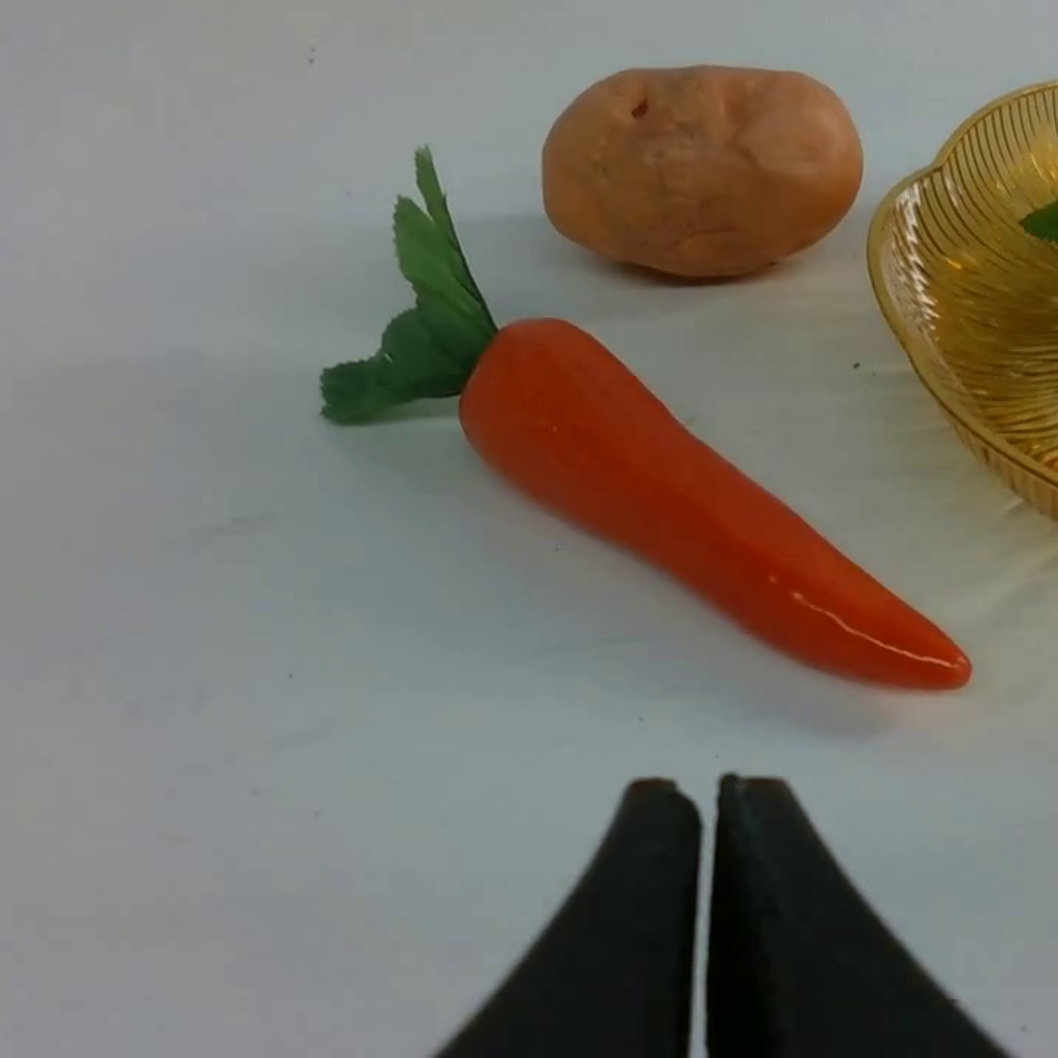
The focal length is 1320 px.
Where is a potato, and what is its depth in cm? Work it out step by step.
Location: (701, 156)
Edge pixels: (542, 171), (861, 171)
Apparent size = 861 - 542 = 319 px
Real size ≈ 9.2 cm
Distance = focal length × real size / apparent size = 1320 × 9.2 / 319 = 38.1 cm
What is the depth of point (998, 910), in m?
0.245
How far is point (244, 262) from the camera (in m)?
0.416
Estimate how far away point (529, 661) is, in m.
0.292
